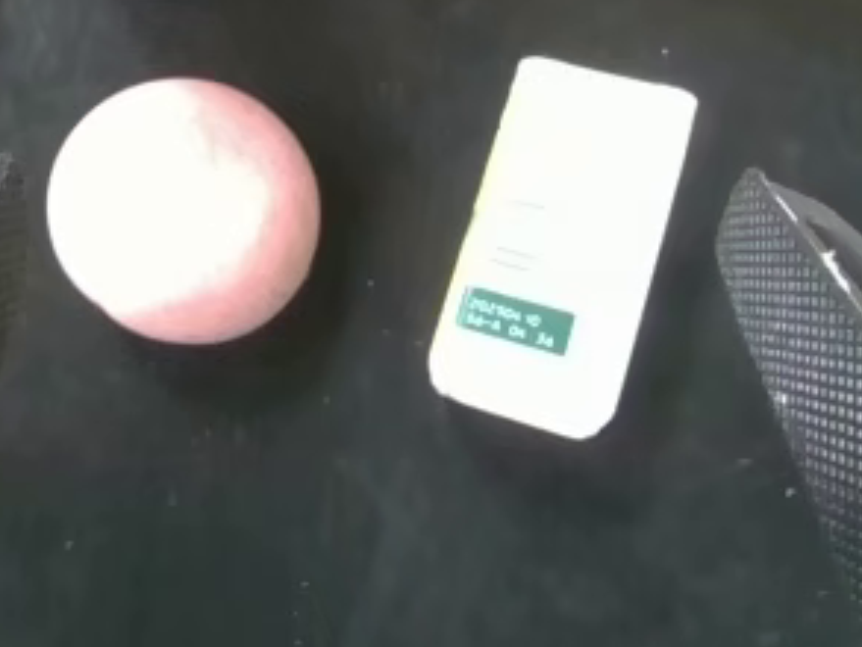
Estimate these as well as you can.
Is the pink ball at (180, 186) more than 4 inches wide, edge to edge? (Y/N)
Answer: N
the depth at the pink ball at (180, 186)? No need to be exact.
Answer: Approx. 9 inches
